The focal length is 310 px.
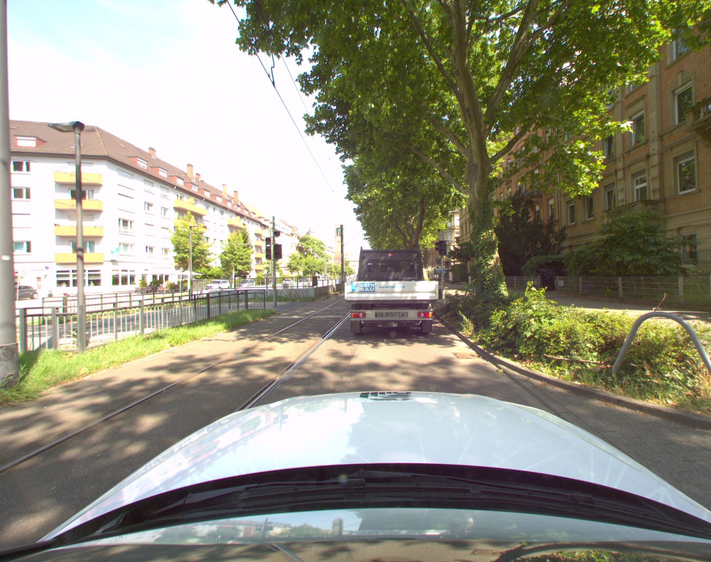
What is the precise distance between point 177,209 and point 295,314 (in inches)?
1803

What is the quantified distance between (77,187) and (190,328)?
4097mm

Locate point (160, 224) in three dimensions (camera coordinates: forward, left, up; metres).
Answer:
(46.21, 26.91, 7.85)

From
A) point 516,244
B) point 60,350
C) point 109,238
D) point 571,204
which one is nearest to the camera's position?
point 60,350

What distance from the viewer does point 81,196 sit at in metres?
6.85

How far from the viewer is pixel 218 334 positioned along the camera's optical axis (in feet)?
28.8

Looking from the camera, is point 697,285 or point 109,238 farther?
point 109,238

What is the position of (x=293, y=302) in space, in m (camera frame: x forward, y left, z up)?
(18.62, 3.46, -1.20)

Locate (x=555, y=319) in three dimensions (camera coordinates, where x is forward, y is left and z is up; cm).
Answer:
(495, -332, -63)

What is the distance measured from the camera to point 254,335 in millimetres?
8556

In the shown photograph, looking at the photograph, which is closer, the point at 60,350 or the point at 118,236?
the point at 60,350

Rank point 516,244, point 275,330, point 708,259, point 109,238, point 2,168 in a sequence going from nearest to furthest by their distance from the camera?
point 2,168, point 275,330, point 708,259, point 516,244, point 109,238

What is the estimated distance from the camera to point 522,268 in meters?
20.9

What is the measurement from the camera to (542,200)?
93.9ft

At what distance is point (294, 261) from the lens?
77.1m

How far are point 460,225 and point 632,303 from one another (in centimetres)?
5258

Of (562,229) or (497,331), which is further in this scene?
(562,229)

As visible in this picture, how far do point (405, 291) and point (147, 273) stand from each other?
42662 millimetres

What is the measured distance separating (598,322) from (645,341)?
86 cm

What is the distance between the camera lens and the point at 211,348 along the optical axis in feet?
23.5

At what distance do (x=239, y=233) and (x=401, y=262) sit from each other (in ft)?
182

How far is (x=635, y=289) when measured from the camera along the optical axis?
1227 cm

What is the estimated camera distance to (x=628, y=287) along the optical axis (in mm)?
14003
